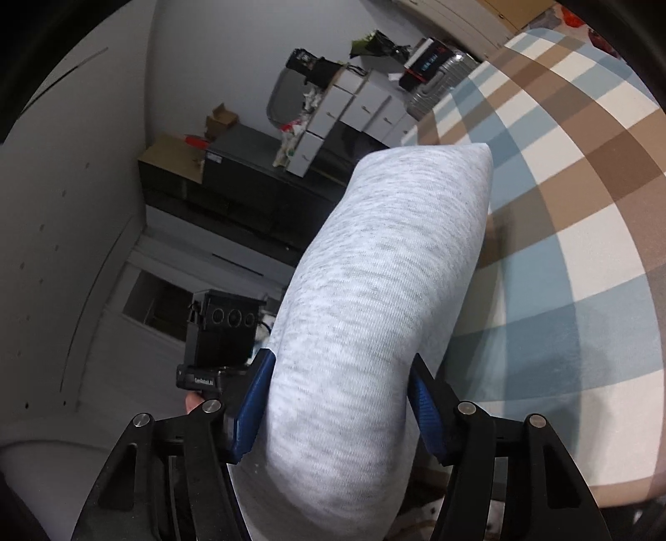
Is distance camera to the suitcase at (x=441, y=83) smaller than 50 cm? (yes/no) No
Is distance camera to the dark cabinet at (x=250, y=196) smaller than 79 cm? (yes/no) No
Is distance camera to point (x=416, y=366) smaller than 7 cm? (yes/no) No
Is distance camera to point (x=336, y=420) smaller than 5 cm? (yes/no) No
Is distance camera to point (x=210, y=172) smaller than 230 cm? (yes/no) Yes
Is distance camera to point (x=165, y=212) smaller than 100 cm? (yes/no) No
